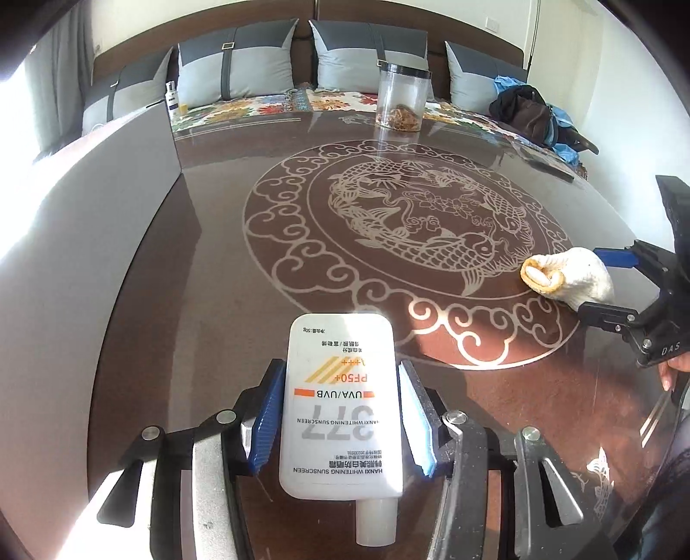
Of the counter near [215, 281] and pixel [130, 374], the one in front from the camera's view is pixel [130, 374].
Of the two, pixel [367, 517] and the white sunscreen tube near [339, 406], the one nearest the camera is pixel [367, 517].
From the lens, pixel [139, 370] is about 119 millimetres away.
